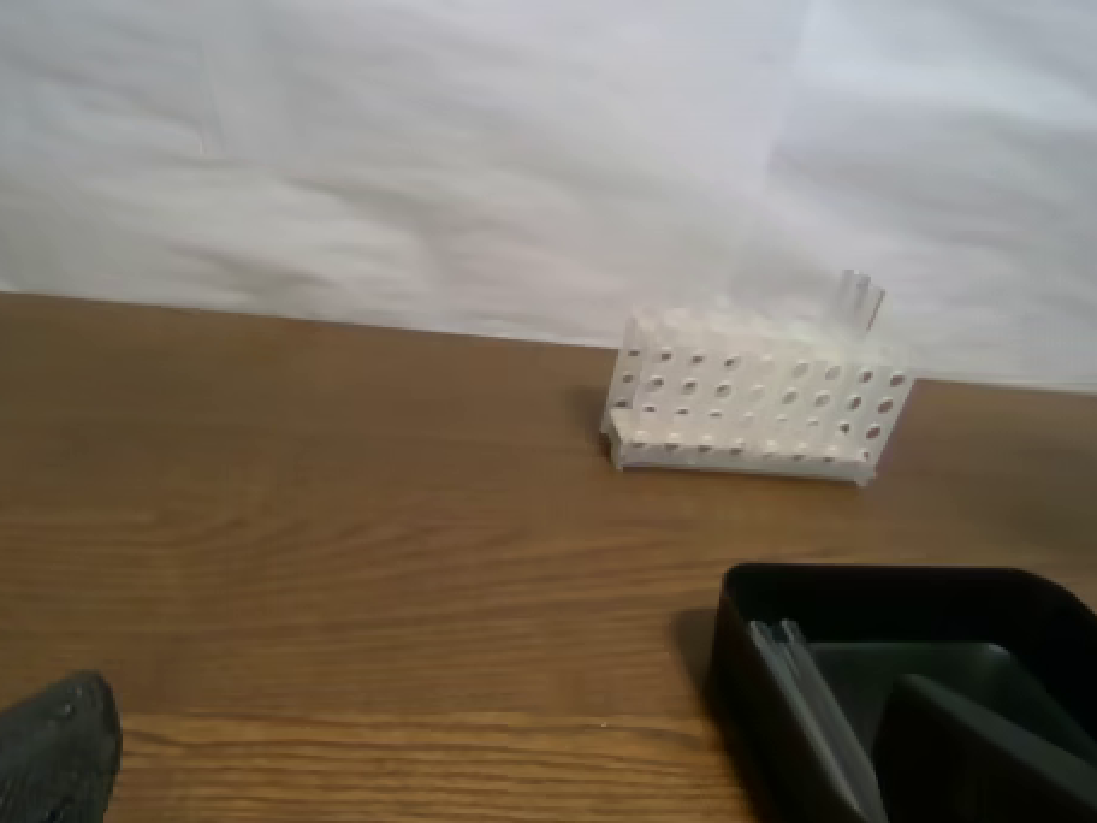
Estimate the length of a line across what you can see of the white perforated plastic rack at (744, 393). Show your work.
Actual span ≈ 18.8 cm
Opposite edges: (617, 363), (910, 381)
Span in pixels = √((910 - 617)² + (381 - 363)²) = 294 px
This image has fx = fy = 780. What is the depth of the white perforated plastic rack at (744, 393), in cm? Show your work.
Depth = focal length · actual span / span in pixels = 780 · 18.8 / 294 = 49.9 cm
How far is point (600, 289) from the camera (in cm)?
64.5
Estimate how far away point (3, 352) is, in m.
0.52
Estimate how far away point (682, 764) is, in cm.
31.1
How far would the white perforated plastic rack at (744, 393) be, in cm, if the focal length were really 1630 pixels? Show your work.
Depth = focal length · actual span / span in pixels = 1630 · 18.8 / 294 = 104.2 cm
